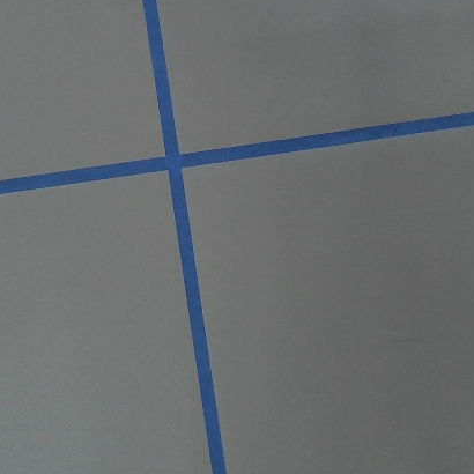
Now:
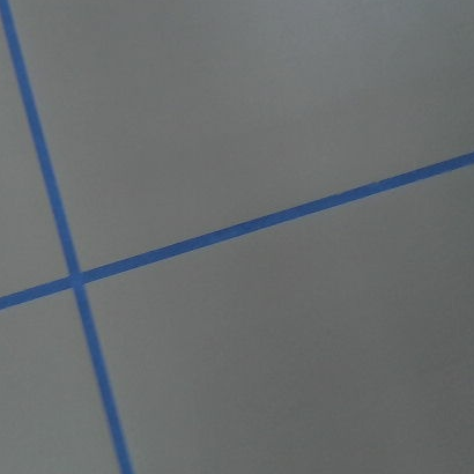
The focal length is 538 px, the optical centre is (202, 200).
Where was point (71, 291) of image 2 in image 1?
[166, 173]
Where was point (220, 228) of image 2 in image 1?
[344, 128]
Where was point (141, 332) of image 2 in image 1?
[238, 231]
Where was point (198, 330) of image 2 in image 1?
[302, 239]
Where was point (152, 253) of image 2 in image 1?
[262, 145]
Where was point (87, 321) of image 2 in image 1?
[178, 210]
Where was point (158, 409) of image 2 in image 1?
[244, 320]
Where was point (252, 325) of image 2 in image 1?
[363, 244]
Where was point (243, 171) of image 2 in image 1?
[382, 67]
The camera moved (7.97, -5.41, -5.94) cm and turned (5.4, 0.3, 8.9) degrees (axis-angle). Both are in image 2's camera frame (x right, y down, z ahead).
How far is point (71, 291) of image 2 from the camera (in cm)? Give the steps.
Match in image 1: (166, 173)
Lens distortion: small
Corrected for the turn = (166, 173) rotated by (-5.4, -0.3, -8.9) degrees = (163, 230)
Shift in x = 163 - 71 = 92 px
Pixels from centre = 163 - 202 = -39 px
Depth = (focal length · move right - pixels from centre · move ahead) / shift = (538 · 7.97 - (-39) · (-5.94)) / 92 = (4287.86 - 231.66) / 92 = 4056.2 / 92 = 44.1 cm
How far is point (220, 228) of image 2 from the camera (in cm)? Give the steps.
Match in image 1: (344, 128)
Lens distortion: small
Corrected for the turn = (344, 128) rotated by (-5.4, -0.3, -8.9) degrees = (331, 158)
Shift in x = 331 - 220 = 111 px
Pixels from centre = 331 - 202 = 129 px
Depth = (focal length · move right - pixels from centre · move ahead) / shift = (538 · 7.97 - 129 · (-5.94)) / 111 = (4287.86 - (-766.26)) / 111 = 5054.12 / 111 = 45.5 cm
